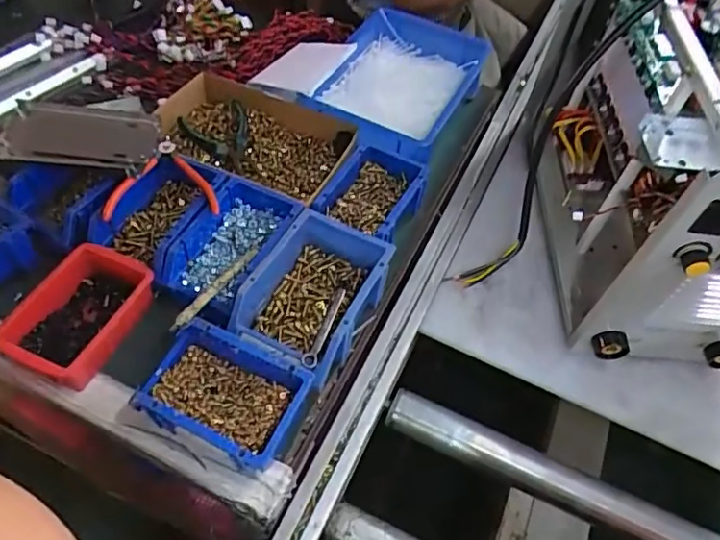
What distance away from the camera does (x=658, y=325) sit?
25.22 inches

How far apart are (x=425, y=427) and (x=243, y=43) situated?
686 millimetres

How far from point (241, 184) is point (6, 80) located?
527 mm

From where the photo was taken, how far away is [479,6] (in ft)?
3.989

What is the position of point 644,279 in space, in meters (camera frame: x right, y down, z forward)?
(0.279, 0.009, 0.550)

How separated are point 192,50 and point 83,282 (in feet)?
1.554

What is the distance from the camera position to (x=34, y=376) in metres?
0.583

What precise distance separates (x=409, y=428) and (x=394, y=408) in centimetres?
2.9

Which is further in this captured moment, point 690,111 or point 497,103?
point 497,103

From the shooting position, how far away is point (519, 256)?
2.479 ft

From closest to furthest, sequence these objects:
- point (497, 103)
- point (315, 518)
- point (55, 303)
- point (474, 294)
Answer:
point (315, 518), point (55, 303), point (474, 294), point (497, 103)

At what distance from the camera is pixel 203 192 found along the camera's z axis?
2.281 feet

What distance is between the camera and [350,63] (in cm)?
83.8

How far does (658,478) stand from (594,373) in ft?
3.011

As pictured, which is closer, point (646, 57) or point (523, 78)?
point (646, 57)

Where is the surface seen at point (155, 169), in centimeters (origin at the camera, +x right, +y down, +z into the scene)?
(-25.7, -12.6, 70.4)

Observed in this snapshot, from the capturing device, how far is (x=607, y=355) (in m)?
0.651

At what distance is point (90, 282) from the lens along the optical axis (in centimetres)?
65.1

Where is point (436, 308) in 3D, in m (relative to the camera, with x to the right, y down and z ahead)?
(0.098, 0.049, 0.713)

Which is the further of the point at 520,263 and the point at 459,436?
the point at 520,263

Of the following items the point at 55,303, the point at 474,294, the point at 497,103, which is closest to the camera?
the point at 55,303

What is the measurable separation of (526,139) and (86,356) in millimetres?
693

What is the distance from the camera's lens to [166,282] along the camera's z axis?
632mm
